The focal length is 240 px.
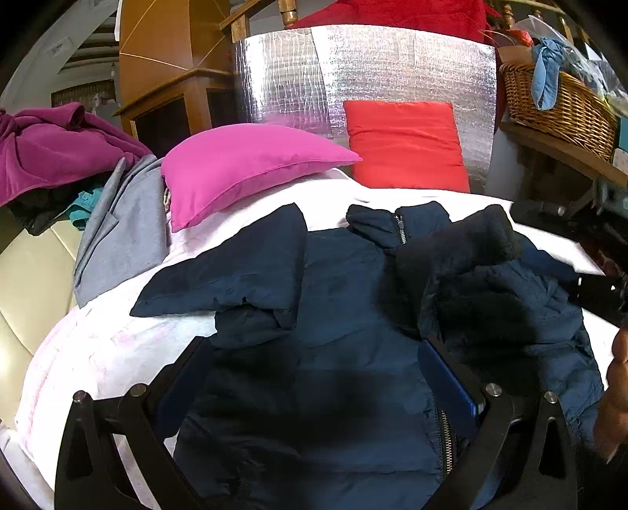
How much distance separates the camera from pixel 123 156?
47.0 centimetres

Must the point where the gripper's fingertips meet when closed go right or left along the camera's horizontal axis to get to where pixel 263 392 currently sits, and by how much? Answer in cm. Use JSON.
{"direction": "left", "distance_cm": 4.4}

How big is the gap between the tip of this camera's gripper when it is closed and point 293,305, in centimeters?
7.8

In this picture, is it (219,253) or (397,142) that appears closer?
(219,253)

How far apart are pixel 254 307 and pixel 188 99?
0.781 m

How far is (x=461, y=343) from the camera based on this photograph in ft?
0.661

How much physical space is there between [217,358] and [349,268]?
0.644 feet

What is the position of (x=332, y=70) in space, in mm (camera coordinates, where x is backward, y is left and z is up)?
(-646, -64, 712)

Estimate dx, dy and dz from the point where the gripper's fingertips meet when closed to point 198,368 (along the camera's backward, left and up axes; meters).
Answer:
(0.039, 0.051, -0.009)

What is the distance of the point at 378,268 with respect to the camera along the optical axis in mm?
312

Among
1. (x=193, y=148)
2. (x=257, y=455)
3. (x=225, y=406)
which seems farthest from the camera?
(x=193, y=148)

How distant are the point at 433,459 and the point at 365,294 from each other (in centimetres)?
19.5

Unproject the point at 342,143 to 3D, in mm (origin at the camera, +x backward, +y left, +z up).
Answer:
(-827, -103, 475)

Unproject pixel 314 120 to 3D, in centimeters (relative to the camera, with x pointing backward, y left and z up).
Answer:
(-78.5, 0.2, 55.6)

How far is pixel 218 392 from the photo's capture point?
0.620 feet

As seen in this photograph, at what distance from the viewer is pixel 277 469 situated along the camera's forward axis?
0.431 feet

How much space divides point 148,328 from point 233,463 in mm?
226

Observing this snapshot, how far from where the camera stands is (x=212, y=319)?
0.279 meters

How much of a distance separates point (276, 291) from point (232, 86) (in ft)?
3.032

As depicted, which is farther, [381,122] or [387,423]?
[381,122]

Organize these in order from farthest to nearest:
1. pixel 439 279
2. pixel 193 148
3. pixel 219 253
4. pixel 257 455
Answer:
pixel 193 148 → pixel 219 253 → pixel 439 279 → pixel 257 455

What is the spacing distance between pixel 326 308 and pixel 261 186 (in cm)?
28.8

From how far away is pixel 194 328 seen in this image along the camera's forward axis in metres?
0.268

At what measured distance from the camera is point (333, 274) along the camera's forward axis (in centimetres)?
31.0

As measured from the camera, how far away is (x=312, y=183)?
0.502 metres

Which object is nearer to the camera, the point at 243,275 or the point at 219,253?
the point at 243,275

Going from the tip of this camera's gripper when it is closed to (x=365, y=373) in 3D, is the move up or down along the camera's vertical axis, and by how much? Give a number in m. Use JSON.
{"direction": "down", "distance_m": 0.059}
